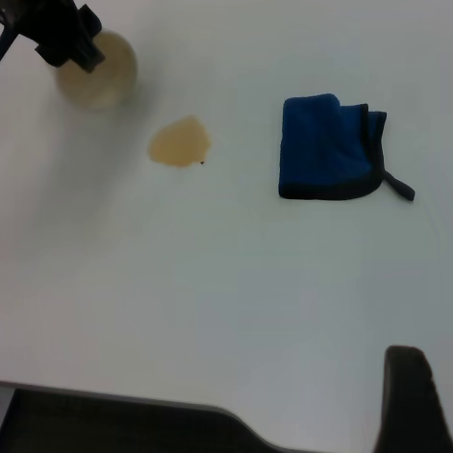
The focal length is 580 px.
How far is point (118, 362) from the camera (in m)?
0.488
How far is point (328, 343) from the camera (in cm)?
49.2
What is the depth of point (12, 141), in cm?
62.0
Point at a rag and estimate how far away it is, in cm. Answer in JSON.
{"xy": [327, 147], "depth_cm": 59.1}
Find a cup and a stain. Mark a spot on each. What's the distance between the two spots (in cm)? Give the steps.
Cup: pixel (97, 74), depth ≈ 62.0 cm
Stain: pixel (181, 143), depth ≈ 61.4 cm
Offset in the image plane ≈ 11.5 cm
Depth offset = 62.0 - 61.4 = 0.6 cm
Straight-line distance = sqrt(offset in the image plane^2 + depth offset^2) = sqrt(11.5^2 + 0.6^2) = 11.5 cm
